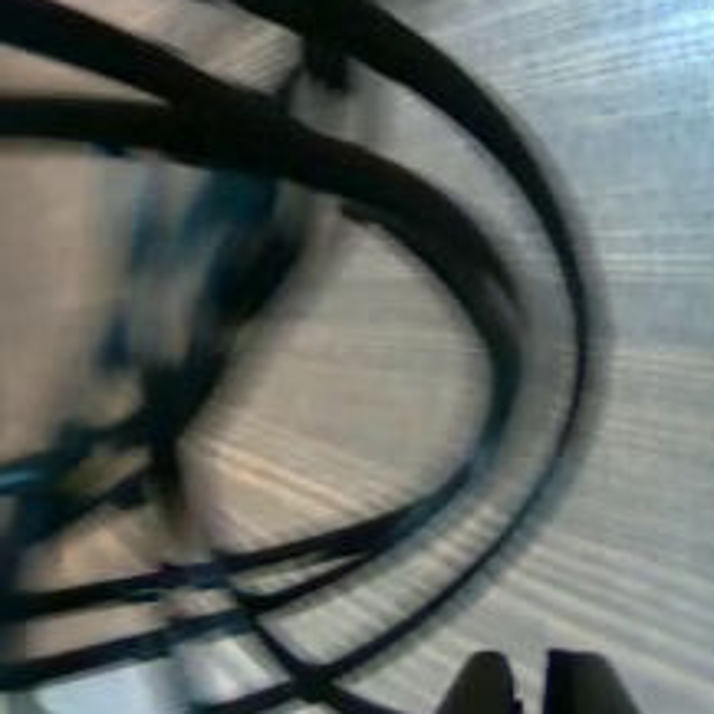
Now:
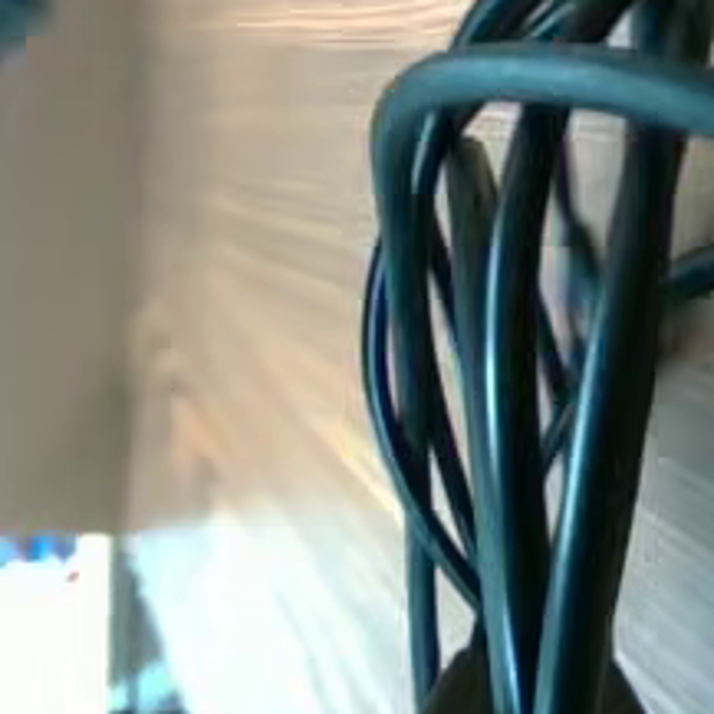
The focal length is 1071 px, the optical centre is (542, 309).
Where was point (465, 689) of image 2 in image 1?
on the gripper
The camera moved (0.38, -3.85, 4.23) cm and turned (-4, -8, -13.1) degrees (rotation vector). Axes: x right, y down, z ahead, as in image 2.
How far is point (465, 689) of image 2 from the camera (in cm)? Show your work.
Same point in image 1: it moves with the camera, so can't triangulate
Depth ≈ 8.2 cm
